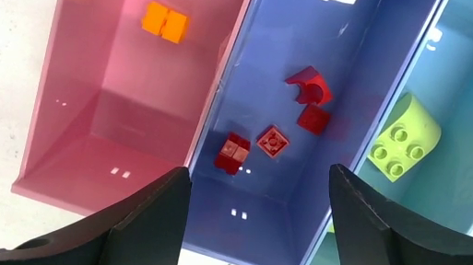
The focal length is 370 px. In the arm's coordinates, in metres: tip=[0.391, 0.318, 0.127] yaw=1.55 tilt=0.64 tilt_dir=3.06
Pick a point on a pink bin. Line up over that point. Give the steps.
Pink bin: at (125, 96)
Spot straight below the gripper: (258, 123)
Gap right in the picture ~ -0.083 m
Gap up in the picture ~ 0.019 m
Picture right, in the arm's axes = (cos(yaw), sin(yaw)) = (cos(1.55), sin(1.55)) = (0.021, 1.000)
Picture up, in the arm's axes = (-sin(yaw), cos(yaw)) = (-1.000, 0.021)
Move = gap right * picture right + gap up * picture up = -0.083 * (0.021, 1.000) + 0.019 * (-1.000, 0.021) = (-0.021, -0.083) m
Goal = tip + move = (0.391, 0.318) + (-0.021, -0.083) = (0.370, 0.235) m
Distance to move = sqrt((-0.021)**2 + (-0.083)**2) = 0.086 m
Lined up before moving (within 0.02 m)? 0.086 >= 0.02, so no
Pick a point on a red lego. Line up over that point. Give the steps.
Red lego: at (273, 142)
Spot straight below the gripper: (258, 123)
Gap right in the picture ~ 0.009 m
Gap up in the picture ~ -0.013 m
Picture right, in the arm's axes = (cos(yaw), sin(yaw)) = (cos(1.55), sin(1.55)) = (0.021, 1.000)
Picture up, in the arm's axes = (-sin(yaw), cos(yaw)) = (-1.000, 0.021)
Move = gap right * picture right + gap up * picture up = 0.009 * (0.021, 1.000) + (-0.013) * (-1.000, 0.021) = (0.013, 0.009) m
Goal = tip + move = (0.391, 0.318) + (0.013, 0.009) = (0.404, 0.327) m
Distance to move = sqrt(0.013**2 + 0.009**2) = 0.016 m
Lined up before moving (within 0.02 m)? 0.016 < 0.02, so yes
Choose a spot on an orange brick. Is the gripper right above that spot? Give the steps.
Orange brick: at (176, 22)
Spot straight below the gripper: (258, 123)
Gap right in the picture ~ -0.044 m
Gap up in the picture ~ 0.063 m
Picture right, in the arm's axes = (cos(yaw), sin(yaw)) = (cos(1.55), sin(1.55)) = (0.021, 1.000)
Picture up, in the arm's axes = (-sin(yaw), cos(yaw)) = (-1.000, 0.021)
Move = gap right * picture right + gap up * picture up = -0.044 * (0.021, 1.000) + 0.063 * (-1.000, 0.021) = (-0.064, -0.043) m
Goal = tip + move = (0.391, 0.318) + (-0.064, -0.043) = (0.327, 0.275) m
Distance to move = sqrt((-0.064)**2 + (-0.043)**2) = 0.077 m
Lined up (within 0.02 m)? 0.077 >= 0.02, so no
